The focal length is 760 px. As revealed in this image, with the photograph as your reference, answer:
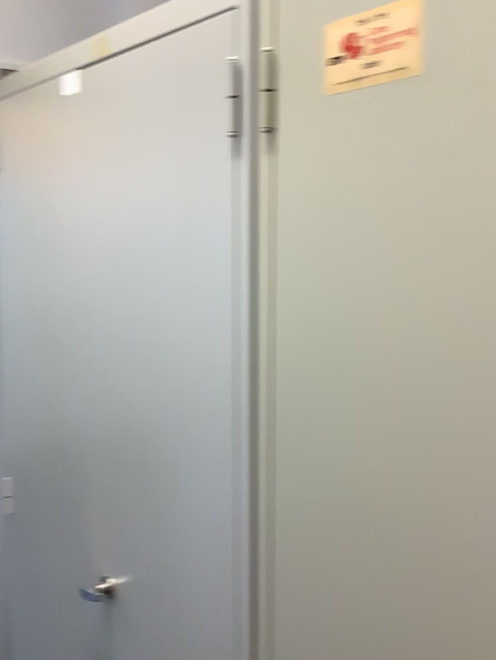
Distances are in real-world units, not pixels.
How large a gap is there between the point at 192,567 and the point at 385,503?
42cm

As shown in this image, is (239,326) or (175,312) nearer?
(239,326)

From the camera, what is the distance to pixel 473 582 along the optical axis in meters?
0.70

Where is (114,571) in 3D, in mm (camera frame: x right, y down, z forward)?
(-225, 407, 1282)

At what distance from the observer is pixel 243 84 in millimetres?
866

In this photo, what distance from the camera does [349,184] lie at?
775mm

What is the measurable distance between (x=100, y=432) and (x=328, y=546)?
0.58 metres

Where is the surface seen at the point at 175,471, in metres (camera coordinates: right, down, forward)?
(-0.10, 0.20, 1.09)

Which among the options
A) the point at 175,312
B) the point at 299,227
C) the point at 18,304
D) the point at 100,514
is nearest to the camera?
the point at 299,227

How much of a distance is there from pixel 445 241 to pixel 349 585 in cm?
39

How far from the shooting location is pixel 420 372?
73 centimetres

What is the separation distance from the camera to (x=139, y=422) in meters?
1.18

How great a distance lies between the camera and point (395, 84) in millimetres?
709

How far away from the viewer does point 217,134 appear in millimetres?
976

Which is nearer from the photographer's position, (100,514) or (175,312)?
(175,312)

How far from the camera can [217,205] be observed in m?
0.98

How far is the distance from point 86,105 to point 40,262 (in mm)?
340

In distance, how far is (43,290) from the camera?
4.86 ft

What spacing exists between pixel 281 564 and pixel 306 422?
0.64ft

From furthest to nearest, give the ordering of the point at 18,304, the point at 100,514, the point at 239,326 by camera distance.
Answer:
the point at 18,304, the point at 100,514, the point at 239,326

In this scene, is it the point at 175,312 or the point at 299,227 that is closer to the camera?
the point at 299,227

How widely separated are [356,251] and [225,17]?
362 millimetres

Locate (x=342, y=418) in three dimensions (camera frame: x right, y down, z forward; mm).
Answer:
(101, 95, 817)
